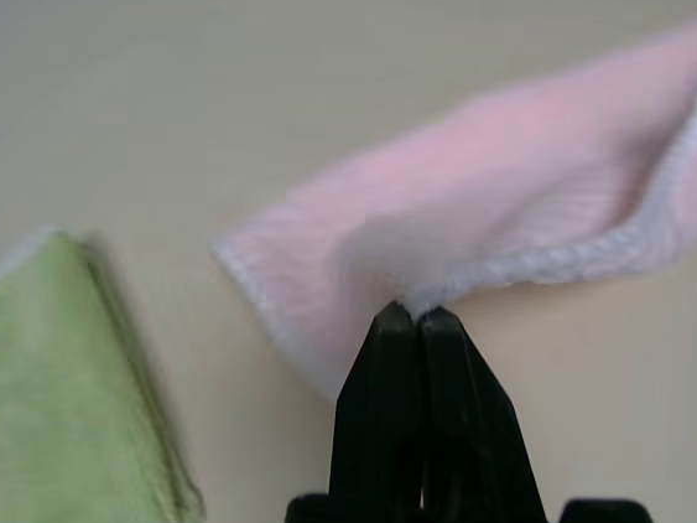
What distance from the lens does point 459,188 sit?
257mm

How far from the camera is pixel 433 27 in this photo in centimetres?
35.4

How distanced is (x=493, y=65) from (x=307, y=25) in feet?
0.466

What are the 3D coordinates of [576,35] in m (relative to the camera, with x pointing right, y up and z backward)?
(0.161, 0.160, -0.337)

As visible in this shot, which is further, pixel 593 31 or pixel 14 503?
pixel 593 31

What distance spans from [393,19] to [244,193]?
0.585ft

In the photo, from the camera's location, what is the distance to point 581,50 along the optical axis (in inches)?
13.01

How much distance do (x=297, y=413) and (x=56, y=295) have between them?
13.3cm

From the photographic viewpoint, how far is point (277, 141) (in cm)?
32.2

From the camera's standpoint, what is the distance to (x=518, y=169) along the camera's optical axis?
257 millimetres

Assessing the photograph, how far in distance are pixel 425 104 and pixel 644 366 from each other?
0.204m

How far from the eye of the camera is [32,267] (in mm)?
251

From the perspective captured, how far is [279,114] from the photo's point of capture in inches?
13.10

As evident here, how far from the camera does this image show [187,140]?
33.1 cm

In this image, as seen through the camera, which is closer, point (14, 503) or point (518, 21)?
point (14, 503)

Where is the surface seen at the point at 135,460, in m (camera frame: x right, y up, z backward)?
(-0.093, -0.087, -0.214)

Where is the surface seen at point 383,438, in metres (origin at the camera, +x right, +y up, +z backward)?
(0.005, -0.026, -0.071)

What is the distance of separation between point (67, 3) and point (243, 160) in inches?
9.37

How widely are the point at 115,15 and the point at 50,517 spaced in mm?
365

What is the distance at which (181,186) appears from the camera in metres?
0.315
